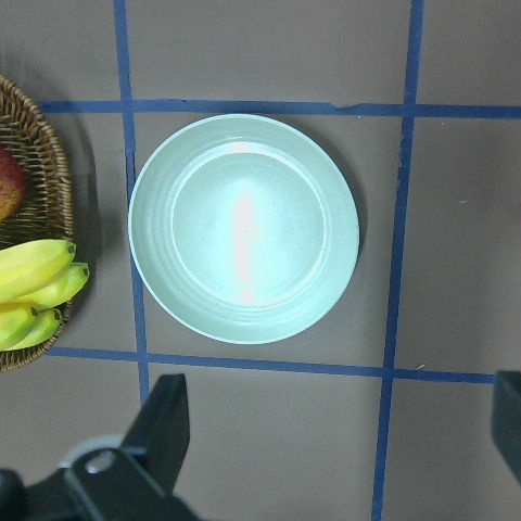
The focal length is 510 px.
Distance from the fingertips to the mint-green plate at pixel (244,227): 30 cm.
